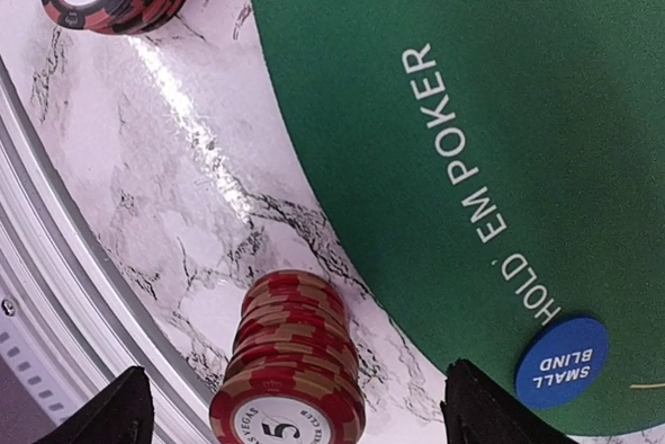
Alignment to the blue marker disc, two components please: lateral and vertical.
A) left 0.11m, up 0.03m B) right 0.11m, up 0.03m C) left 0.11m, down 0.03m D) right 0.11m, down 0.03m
D
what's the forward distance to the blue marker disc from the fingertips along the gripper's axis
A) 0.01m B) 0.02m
B
